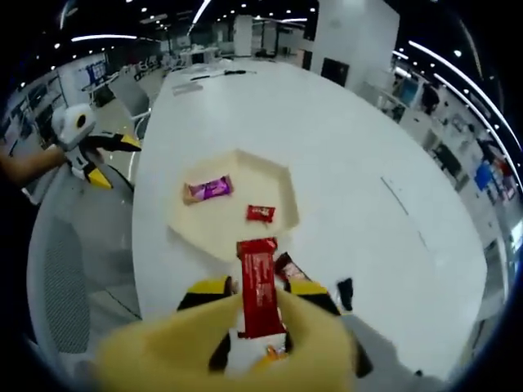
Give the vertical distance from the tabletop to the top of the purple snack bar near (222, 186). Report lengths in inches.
Its top is 1.0 inches up.
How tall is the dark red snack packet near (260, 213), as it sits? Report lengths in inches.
It's 0.8 inches tall.
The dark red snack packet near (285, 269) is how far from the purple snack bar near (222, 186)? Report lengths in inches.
Roughly 6.5 inches in a straight line.
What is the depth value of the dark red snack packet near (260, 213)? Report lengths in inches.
Estimated at 10.5 inches.
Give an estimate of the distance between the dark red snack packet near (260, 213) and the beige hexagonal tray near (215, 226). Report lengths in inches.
That's roughly 2.9 inches.
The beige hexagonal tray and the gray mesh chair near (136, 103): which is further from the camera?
The more distant is the gray mesh chair.
